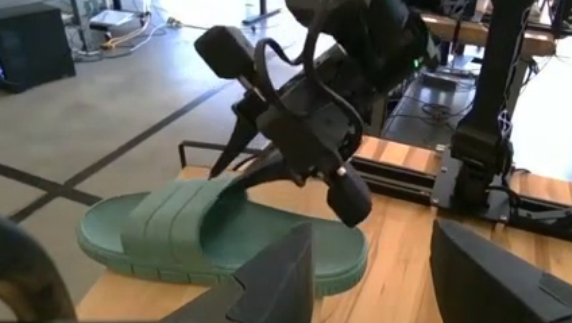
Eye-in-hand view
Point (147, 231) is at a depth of 0.39 metres.
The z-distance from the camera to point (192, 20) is 4.77 metres.
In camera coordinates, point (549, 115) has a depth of 2.76 metres.
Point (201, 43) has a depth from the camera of 0.33 metres.
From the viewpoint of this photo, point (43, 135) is 2.75 metres away.
